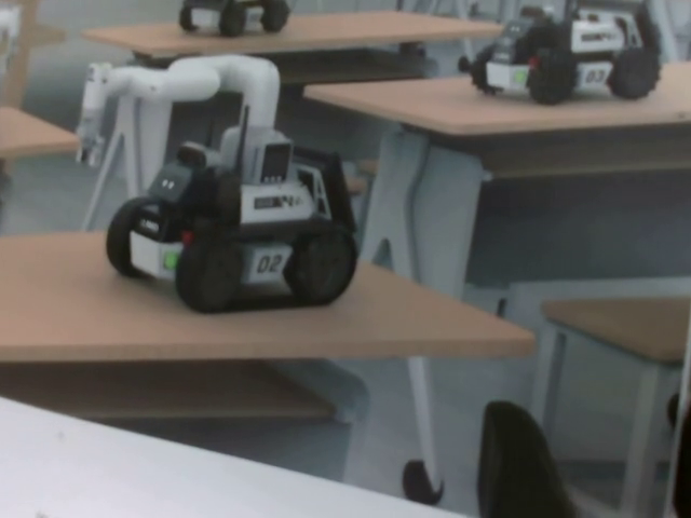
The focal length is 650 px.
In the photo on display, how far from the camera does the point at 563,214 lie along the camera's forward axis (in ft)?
0.451

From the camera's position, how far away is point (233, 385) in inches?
6.06

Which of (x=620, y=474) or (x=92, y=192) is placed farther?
(x=92, y=192)

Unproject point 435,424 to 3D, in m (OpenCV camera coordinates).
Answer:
(0.019, 0.032, 0.139)

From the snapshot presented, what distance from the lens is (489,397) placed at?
5.36 inches

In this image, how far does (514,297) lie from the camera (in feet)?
0.451

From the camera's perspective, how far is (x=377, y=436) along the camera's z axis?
0.142m

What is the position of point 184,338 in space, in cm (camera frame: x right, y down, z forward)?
(-3.9, 1.6, 15.9)

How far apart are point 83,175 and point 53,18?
48 millimetres

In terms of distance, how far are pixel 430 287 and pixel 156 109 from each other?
87 mm

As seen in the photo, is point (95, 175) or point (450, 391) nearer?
point (450, 391)

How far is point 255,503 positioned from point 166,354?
0.133 feet

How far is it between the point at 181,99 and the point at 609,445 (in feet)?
0.423

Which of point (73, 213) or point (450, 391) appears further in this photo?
point (73, 213)

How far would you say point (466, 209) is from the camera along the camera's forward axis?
0.143m

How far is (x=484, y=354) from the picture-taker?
0.451 feet

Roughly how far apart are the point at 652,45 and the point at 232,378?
117 mm

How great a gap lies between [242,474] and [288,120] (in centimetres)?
8.5

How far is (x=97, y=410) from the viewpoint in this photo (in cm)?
16.6

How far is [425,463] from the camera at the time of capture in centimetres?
13.8

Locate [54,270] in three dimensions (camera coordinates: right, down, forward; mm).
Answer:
(-77, -1, 175)
